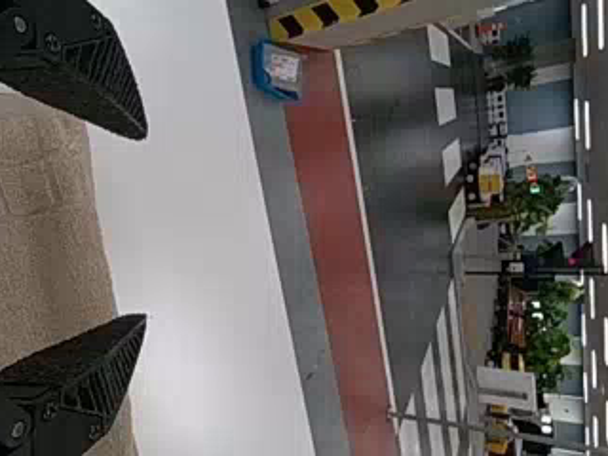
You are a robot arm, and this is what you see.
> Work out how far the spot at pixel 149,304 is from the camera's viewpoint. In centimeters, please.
34.1 centimeters
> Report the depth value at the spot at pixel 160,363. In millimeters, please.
348 millimeters
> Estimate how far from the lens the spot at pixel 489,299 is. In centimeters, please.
1021.6 centimeters
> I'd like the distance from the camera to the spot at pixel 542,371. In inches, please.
359.7 inches
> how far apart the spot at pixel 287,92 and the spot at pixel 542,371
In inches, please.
383.5 inches
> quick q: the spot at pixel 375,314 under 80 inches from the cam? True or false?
false
